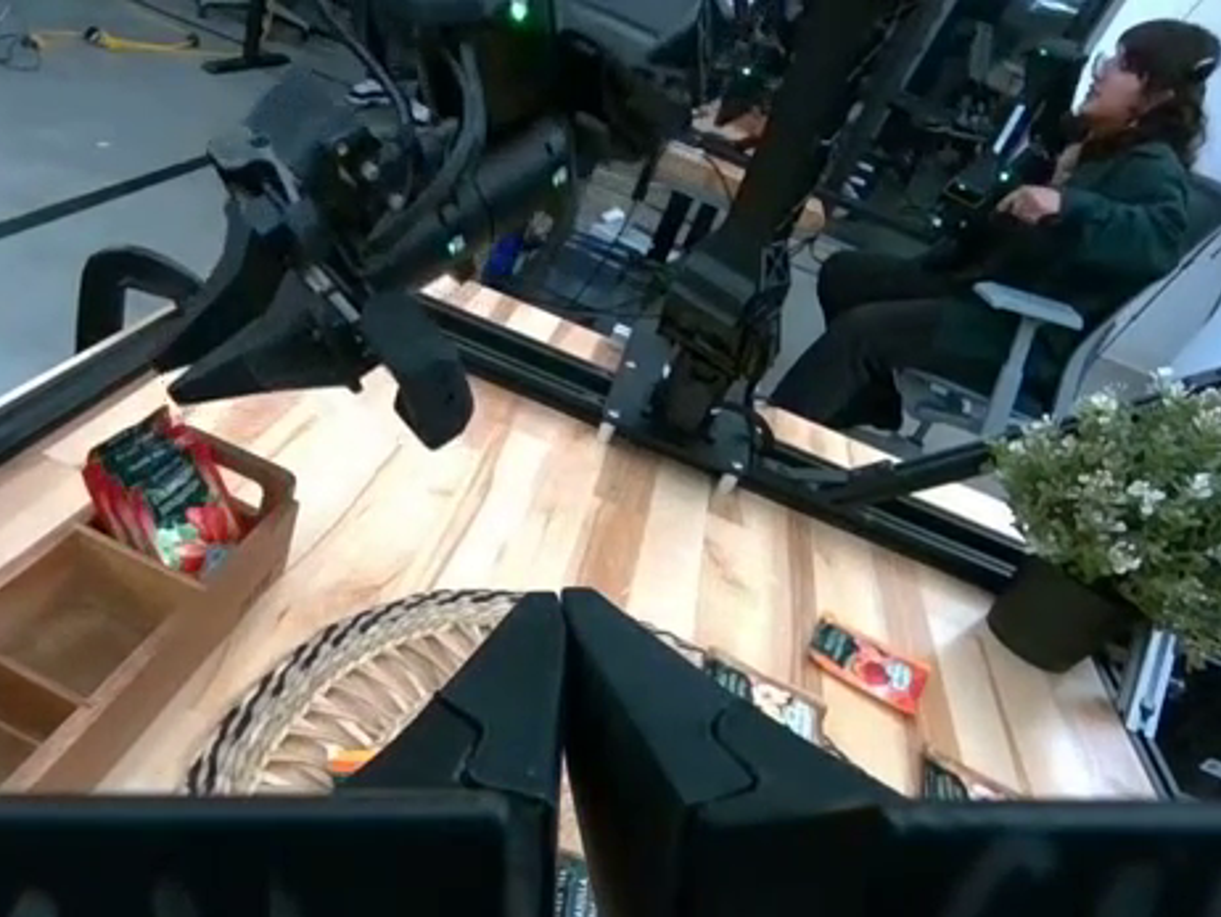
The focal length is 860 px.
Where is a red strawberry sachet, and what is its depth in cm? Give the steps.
Pixel: (167, 511)
Edges: (103, 530), (217, 473)
Size in pixels = √((217 − 103)² + (530 − 473)²) = 127 px
Actual size ≈ 6.4 cm
Depth = focal length × actual size ÷ size in pixels = 860 × 6.4 ÷ 127 = 43.3 cm
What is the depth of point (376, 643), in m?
0.45
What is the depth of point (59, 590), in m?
0.39
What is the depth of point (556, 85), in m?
0.36
